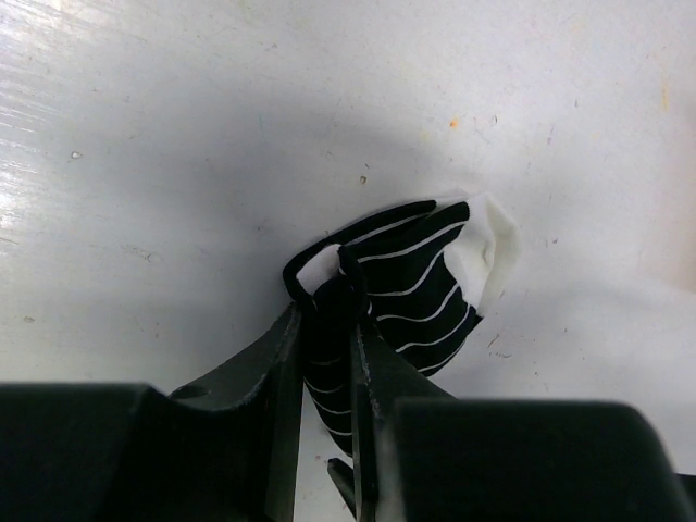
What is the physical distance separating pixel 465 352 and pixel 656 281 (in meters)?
0.17

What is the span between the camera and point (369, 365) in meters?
0.09

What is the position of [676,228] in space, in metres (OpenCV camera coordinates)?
(0.216, -0.023, 0.275)

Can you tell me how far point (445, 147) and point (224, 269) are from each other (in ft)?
0.31

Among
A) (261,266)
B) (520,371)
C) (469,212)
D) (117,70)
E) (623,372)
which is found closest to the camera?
(117,70)

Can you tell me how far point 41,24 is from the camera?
9.9cm

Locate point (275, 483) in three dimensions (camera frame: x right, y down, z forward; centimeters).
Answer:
(-1.3, 4.0, 7.7)

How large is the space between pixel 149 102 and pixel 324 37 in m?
0.06

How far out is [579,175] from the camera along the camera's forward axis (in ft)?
0.69

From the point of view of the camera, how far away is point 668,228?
270 millimetres

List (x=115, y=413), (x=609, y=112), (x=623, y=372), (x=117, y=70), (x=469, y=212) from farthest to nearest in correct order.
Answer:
1. (x=623, y=372)
2. (x=609, y=112)
3. (x=469, y=212)
4. (x=117, y=70)
5. (x=115, y=413)

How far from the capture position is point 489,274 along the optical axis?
195 millimetres

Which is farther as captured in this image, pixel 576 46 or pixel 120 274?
pixel 576 46

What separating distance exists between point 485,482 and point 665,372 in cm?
41.8

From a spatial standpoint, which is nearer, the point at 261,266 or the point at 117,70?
the point at 117,70

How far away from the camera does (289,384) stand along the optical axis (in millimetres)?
92

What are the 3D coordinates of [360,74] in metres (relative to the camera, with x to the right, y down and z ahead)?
(0.005, -0.062, 0.139)

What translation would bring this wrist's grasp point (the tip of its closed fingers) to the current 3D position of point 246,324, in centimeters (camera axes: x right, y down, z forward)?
(-3.0, 0.4, 0.3)

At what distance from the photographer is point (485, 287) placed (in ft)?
0.65

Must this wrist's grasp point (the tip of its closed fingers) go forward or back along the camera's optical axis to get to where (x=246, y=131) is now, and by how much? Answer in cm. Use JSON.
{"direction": "back", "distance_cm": 2.1}

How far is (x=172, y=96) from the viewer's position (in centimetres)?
11.6

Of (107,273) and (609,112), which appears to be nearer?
(107,273)

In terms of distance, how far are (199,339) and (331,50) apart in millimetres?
104

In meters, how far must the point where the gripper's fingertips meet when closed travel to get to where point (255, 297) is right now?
0.03

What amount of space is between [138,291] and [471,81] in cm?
13.9

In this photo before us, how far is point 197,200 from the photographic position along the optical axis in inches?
5.09

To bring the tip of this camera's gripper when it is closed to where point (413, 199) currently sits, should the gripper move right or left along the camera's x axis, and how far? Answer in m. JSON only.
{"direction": "right", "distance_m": 0.032}
